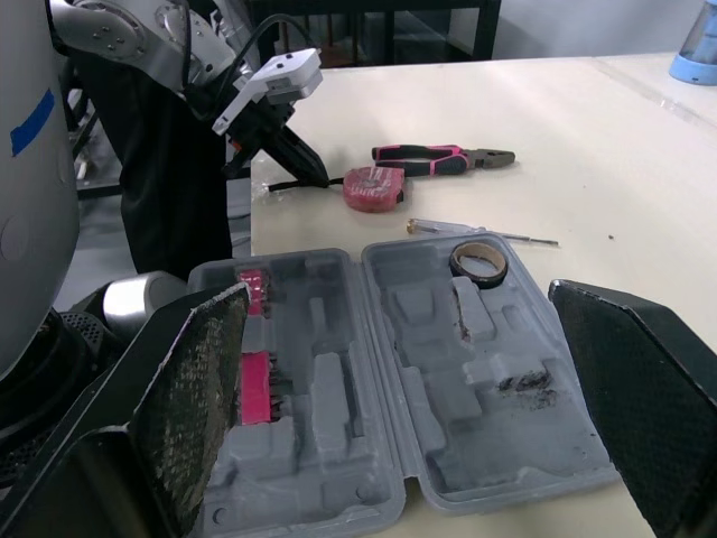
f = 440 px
In this picture, how far from the camera is the spot at x=457, y=315?

roughly 0.302 m

In this picture, how far from the camera is the spot at x=687, y=76?

roughly 0.653 m

In this picture, how far from the camera is the spot at x=664, y=86?

roughly 0.650 m

In this picture, how far from the camera is the spot at x=82, y=325?

roughly 0.323 m

In this picture, how far from the camera is the spot at x=145, y=302?

roughly 0.364 m

In this picture, how far from the camera is the spot at x=313, y=261?

roughly 0.332 m

Say the depth of the spot at x=551, y=358.

roughly 0.273 m

